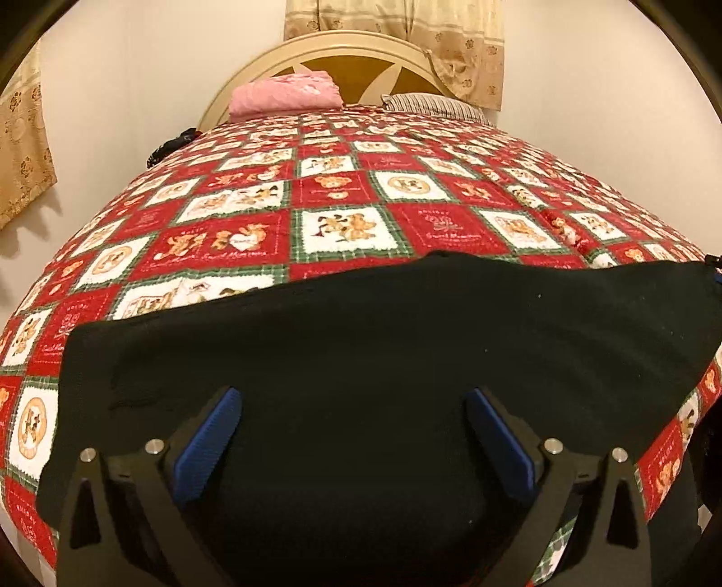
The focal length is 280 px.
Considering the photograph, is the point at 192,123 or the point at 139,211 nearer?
the point at 139,211

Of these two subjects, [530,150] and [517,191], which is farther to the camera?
[530,150]

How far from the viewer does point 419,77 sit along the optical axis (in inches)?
48.67

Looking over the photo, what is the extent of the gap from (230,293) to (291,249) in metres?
0.06

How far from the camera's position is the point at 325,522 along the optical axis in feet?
0.23

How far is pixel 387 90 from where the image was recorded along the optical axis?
1.30 m

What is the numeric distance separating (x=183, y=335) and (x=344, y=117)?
97.7cm

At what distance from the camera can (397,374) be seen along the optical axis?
116 millimetres

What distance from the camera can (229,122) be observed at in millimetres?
1033

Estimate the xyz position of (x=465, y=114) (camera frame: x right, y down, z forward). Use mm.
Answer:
(621, -1058, 1147)

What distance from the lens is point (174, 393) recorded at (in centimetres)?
10.3

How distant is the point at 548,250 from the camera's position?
0.711ft

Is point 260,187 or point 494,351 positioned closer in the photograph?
point 494,351

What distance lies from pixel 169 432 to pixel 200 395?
2.3 cm

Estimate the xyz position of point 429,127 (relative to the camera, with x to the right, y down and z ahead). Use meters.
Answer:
(0.252, -0.583, 0.732)

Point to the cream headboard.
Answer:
[356,49]

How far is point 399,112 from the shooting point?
107.8 cm

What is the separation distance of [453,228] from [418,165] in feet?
0.61
